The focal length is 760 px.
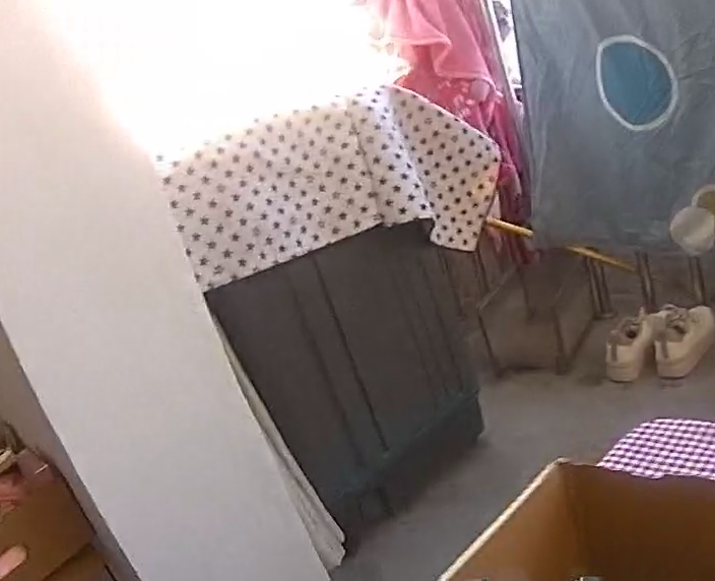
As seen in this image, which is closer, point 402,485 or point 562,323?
point 402,485

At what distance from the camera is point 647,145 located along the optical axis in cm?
157.5

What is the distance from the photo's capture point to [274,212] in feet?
3.884

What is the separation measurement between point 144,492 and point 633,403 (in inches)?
39.05

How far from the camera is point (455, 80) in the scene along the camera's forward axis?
1.841 m

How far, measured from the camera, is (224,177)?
3.733ft

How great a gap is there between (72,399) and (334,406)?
49.7cm

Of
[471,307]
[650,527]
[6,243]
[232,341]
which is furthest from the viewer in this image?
[471,307]

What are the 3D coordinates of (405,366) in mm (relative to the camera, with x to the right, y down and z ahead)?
(88, 138, 1390)

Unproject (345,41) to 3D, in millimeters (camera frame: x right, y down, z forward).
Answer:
(-53, -647, 1911)

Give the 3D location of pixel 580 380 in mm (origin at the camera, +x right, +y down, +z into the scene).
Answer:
(498, 199, 1645)

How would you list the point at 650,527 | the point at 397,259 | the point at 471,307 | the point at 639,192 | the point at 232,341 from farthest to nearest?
the point at 471,307, the point at 639,192, the point at 397,259, the point at 232,341, the point at 650,527

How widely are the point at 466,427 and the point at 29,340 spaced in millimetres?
909

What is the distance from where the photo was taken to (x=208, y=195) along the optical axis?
44.12 inches

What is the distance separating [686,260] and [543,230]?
35.7 centimetres

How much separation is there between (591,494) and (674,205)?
133.8 centimetres

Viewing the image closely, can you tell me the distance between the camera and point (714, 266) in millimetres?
1636

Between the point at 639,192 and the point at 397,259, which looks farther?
the point at 639,192

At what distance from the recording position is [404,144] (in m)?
1.301

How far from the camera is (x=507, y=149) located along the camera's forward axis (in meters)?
1.881

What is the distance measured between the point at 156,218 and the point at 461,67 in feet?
3.470

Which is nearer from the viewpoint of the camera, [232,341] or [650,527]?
[650,527]

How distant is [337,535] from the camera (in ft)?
4.171
